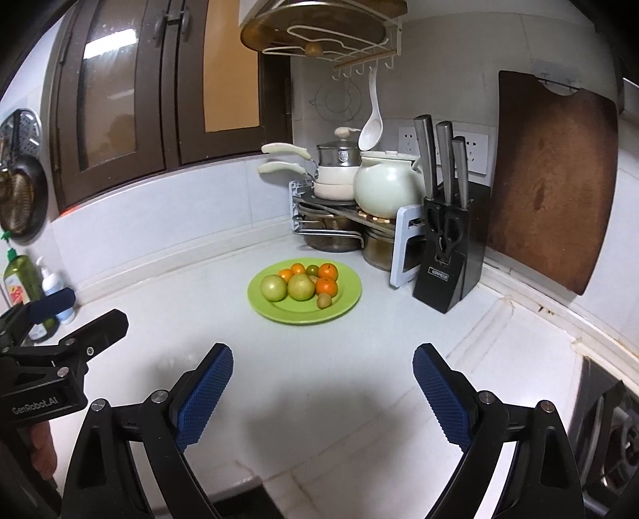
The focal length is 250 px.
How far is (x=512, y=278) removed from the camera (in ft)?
1.43

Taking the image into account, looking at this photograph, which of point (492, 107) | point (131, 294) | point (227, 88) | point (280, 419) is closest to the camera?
point (280, 419)

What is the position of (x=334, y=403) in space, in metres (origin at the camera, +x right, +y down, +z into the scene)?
(0.015, 0.163, 0.280)

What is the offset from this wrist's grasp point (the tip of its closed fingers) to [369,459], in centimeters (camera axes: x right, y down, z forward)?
(5.0, 16.6, 8.2)

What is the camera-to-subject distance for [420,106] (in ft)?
1.56

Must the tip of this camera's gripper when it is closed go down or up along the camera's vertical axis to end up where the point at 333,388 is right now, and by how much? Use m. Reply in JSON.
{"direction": "down", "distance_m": 0.114}

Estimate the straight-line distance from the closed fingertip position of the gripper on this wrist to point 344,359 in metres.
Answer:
0.23

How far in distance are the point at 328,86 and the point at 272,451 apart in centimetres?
81.5

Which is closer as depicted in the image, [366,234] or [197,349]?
[197,349]

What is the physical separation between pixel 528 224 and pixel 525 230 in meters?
0.01

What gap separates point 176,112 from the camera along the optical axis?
0.48 meters

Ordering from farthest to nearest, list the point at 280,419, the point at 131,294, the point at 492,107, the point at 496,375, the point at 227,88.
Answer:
the point at 227,88
the point at 131,294
the point at 492,107
the point at 496,375
the point at 280,419

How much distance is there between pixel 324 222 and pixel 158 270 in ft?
1.53

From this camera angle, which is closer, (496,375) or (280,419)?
(280,419)

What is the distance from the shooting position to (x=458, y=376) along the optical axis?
80mm

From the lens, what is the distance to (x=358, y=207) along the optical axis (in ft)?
1.79

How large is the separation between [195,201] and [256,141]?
0.26 meters

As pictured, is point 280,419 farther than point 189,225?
No

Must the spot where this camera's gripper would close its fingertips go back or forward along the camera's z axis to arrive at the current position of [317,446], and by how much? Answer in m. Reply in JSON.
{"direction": "forward", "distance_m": 0.100}

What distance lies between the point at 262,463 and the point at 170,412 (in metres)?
0.22

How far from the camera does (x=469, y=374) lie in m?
0.30

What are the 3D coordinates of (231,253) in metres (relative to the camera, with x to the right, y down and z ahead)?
(-0.258, -0.059, 0.660)

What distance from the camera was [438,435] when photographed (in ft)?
0.74

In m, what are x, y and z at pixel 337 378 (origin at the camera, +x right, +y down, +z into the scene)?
(0.020, 0.142, 0.315)

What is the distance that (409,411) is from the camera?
0.26 meters

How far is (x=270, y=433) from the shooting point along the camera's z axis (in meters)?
0.24

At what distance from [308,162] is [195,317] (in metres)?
0.54
